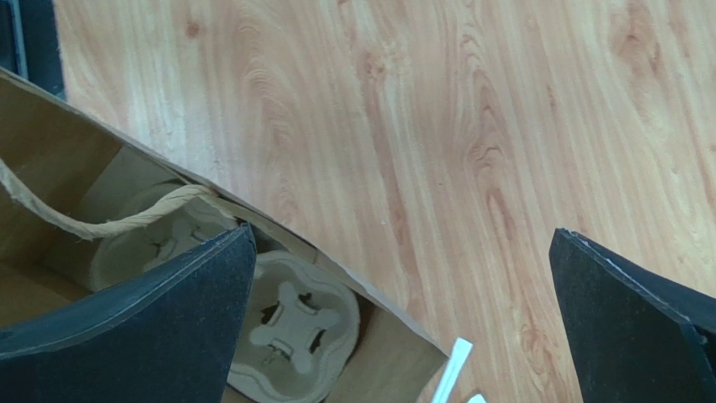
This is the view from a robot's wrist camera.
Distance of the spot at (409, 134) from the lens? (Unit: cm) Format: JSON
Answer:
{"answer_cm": 49.0}
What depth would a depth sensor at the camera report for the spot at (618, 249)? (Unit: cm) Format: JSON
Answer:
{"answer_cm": 48.6}
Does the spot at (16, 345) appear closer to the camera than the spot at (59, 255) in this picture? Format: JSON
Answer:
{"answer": true}
